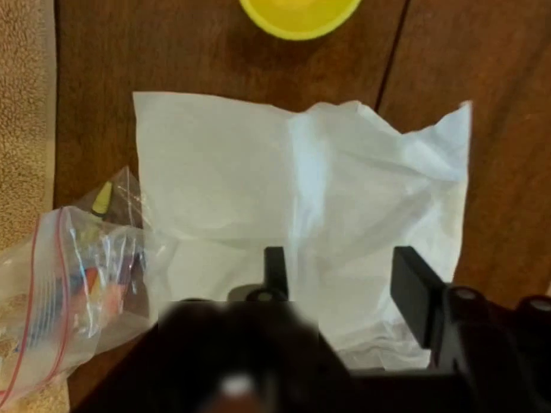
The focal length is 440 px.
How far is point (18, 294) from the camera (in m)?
0.245
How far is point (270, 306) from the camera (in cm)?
12.0
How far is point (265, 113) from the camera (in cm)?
22.9
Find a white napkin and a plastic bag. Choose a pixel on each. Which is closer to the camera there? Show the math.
White napkin: at (263, 176), depth ≈ 22.1 cm
Plastic bag: at (49, 303), depth ≈ 19.6 cm
Comparison: 19.6 < 22.1
Answer: plastic bag
